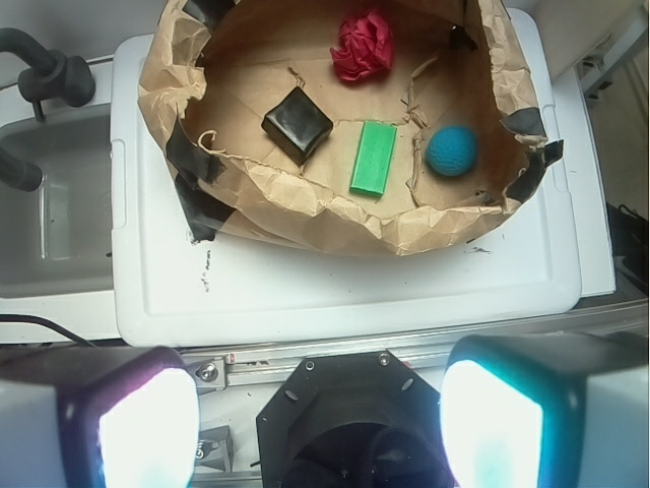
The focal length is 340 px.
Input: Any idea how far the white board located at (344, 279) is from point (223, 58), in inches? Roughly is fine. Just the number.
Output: 9
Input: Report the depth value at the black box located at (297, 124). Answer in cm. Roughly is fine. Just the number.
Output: 28
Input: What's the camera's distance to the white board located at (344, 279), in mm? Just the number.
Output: 295
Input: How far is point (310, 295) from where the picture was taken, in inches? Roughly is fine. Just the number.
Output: 12
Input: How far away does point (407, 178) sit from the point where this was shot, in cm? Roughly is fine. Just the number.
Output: 30
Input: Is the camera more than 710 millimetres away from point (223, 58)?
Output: no
